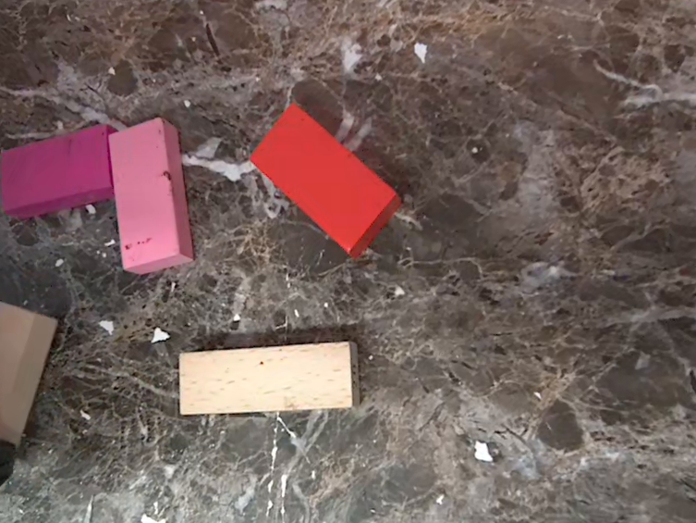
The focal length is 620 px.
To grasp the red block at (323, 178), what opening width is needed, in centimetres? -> 3.0 cm
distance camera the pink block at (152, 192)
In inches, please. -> 10.9 in
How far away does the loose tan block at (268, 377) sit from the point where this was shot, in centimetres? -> 25.5 cm
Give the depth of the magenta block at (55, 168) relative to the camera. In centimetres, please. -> 29.3 cm
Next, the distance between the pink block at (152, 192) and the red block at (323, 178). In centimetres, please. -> 7.9 cm
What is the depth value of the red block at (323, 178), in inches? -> 10.1 in
